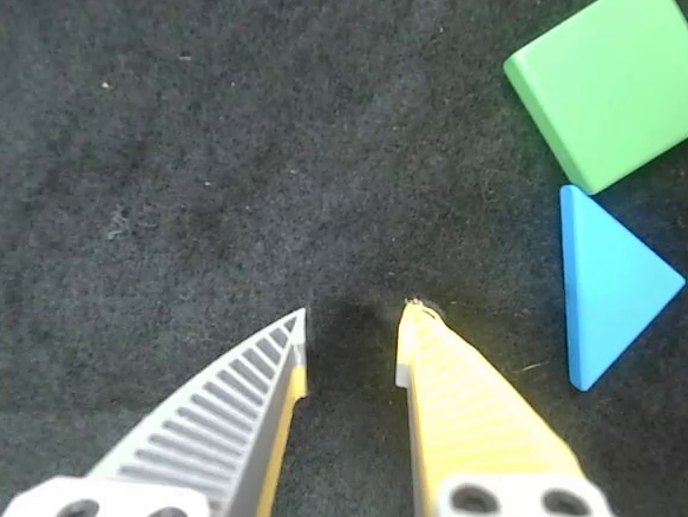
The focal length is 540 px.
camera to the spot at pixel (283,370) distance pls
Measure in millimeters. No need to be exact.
104
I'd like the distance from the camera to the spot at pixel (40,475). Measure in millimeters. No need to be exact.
141
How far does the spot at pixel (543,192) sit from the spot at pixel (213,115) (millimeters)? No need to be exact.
79
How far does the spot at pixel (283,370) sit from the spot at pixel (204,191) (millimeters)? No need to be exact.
49
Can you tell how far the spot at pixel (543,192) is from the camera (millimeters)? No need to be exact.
125
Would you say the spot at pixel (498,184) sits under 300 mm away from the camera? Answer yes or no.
Yes.
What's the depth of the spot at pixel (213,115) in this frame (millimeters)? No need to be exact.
125
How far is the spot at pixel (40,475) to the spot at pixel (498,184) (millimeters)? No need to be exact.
137
